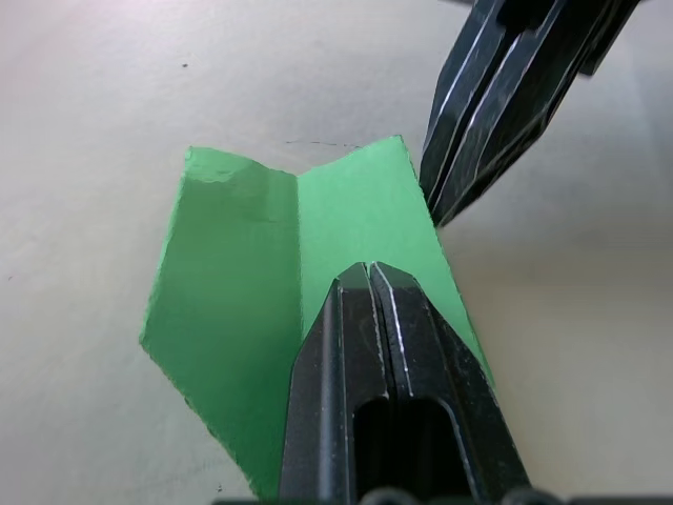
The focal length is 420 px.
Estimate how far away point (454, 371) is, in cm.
6.3
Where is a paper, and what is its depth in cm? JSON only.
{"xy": [260, 239], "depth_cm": 11.7}
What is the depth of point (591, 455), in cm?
10.8
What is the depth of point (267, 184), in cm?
13.3
